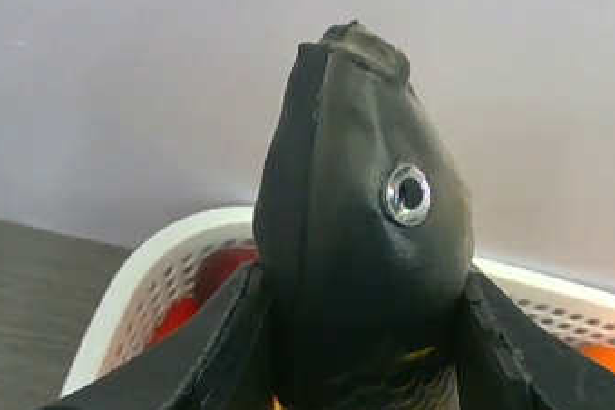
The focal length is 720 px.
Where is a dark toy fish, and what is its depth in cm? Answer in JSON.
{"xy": [363, 225], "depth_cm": 11.1}
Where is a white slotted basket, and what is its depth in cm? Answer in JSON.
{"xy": [581, 314], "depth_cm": 42.2}
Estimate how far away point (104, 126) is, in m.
0.331
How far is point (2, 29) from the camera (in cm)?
28.1
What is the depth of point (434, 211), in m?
0.118
